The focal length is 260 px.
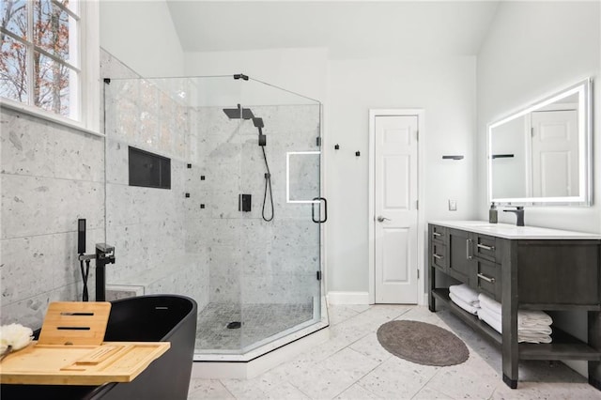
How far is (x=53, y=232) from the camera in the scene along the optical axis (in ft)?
4.50

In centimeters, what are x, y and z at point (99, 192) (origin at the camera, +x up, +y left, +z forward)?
(5, 133, 171)

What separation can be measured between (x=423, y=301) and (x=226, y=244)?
2209mm

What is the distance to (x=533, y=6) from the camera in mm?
2115

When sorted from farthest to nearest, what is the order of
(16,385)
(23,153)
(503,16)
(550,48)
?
(503,16) > (550,48) > (23,153) > (16,385)

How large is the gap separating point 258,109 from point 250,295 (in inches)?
70.9

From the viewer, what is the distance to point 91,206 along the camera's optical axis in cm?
164

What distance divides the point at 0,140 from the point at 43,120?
0.24m

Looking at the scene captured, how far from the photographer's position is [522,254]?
1.54 m

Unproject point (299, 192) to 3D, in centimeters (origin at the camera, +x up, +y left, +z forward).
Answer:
(8, 1, 267)

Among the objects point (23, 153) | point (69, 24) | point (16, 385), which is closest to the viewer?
point (16, 385)

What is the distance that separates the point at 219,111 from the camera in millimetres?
2334

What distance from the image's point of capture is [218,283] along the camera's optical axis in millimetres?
2371

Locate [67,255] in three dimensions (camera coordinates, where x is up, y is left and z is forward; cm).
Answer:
(-31, 130, 145)

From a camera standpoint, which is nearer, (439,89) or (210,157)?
(210,157)

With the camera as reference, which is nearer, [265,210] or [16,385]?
[16,385]

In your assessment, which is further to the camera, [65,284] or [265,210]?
[265,210]

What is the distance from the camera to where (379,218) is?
114 inches

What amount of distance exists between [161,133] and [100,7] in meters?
0.92

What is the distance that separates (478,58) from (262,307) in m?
3.47

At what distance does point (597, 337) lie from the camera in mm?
1526

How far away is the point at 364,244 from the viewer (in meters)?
2.94

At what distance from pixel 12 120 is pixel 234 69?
215 centimetres
